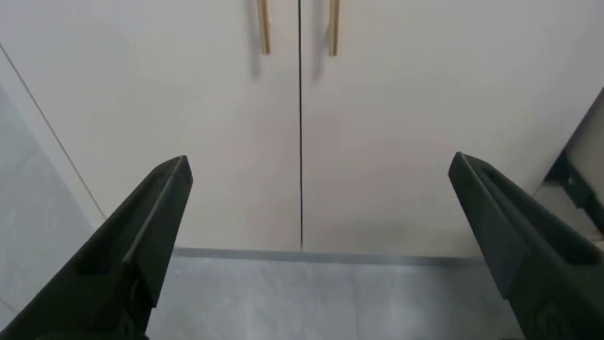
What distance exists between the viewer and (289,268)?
0.801 m

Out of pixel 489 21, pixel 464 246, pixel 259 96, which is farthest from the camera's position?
pixel 464 246

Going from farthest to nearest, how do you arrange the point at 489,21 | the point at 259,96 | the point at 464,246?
the point at 464,246, the point at 259,96, the point at 489,21

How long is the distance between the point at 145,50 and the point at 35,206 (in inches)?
12.69

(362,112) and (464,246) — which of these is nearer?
(362,112)

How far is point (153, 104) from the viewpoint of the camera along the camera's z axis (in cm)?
49.0

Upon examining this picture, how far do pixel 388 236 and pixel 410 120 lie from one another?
26.6cm

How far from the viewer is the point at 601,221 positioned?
18.59 inches

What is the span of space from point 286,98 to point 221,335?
0.499 m

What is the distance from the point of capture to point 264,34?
1.273ft

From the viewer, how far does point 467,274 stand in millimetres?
790

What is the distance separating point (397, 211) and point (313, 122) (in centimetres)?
23.7

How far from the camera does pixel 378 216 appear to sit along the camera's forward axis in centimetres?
63.1

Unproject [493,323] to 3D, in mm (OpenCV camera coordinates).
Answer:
(395, 316, 714)

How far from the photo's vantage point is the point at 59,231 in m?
0.588

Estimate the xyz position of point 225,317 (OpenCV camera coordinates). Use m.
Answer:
(-0.160, 0.308, 0.716)

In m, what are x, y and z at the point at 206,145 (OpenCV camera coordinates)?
(-0.146, -0.037, 0.534)

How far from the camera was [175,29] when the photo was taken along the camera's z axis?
16.43 inches

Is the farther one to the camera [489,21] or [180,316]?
[180,316]

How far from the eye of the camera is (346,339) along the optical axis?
689 millimetres

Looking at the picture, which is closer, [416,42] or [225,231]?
[416,42]

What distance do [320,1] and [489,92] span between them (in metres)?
0.245

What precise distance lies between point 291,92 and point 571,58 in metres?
0.339
